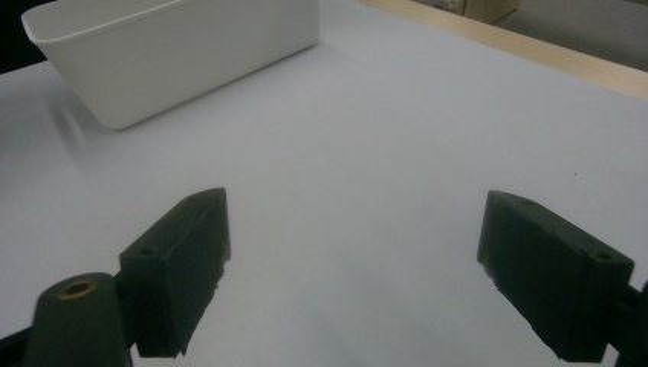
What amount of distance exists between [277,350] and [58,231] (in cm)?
19.4

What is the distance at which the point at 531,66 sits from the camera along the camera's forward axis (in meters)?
0.348

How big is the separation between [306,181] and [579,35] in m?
2.090

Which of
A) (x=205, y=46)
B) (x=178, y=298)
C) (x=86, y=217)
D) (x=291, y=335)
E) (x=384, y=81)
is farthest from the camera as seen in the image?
(x=384, y=81)

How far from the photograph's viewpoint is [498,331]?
0.179 metres

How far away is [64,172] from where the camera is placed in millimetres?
290

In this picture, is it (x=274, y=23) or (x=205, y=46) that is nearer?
(x=205, y=46)

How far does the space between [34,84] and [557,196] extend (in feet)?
1.797

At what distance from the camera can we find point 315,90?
344 millimetres

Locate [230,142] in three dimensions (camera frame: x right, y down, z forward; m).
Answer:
(-0.084, -0.036, 0.300)

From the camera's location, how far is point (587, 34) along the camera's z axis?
169.9 centimetres

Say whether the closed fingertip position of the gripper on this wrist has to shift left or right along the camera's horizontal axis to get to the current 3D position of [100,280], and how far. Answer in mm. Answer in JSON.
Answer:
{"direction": "left", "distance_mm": 51}

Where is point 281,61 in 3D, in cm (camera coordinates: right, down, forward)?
(-4.8, -14.2, 38.7)

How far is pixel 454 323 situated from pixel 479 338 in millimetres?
14

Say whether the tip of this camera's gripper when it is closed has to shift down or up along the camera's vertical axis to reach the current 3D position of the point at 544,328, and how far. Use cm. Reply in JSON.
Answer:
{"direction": "down", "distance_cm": 2.6}

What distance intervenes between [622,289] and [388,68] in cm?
33.5

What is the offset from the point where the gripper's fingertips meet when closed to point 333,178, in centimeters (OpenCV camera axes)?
(0.0, -1.1, 15.0)

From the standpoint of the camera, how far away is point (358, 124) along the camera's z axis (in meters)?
0.304

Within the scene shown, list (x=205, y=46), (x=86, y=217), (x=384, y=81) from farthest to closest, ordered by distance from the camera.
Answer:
(x=384, y=81) > (x=205, y=46) > (x=86, y=217)

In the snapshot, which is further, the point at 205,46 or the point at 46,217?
the point at 205,46

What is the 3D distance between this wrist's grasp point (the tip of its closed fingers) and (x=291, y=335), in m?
0.112

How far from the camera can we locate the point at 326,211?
24.2 cm

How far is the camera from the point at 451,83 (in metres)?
0.337

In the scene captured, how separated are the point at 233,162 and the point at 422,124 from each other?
17.0cm

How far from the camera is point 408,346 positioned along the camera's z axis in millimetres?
178

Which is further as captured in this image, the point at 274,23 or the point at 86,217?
the point at 274,23

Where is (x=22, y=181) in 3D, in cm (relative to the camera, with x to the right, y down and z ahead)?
(-26.1, -0.2, 28.6)
